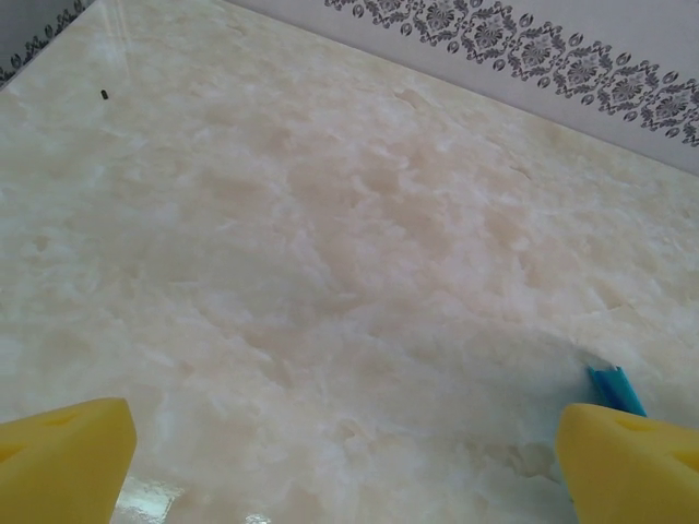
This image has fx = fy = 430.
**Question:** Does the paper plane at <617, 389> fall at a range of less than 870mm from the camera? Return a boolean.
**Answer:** true

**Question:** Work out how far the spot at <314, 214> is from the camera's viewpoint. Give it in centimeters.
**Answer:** Close to 39.3cm.

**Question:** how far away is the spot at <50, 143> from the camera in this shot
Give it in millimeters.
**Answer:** 362mm, roughly.

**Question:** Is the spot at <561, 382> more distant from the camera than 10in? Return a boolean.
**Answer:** true

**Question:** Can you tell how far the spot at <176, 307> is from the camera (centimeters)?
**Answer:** About 32.2cm from the camera.

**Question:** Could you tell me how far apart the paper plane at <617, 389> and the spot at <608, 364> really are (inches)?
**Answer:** approx 1.7in

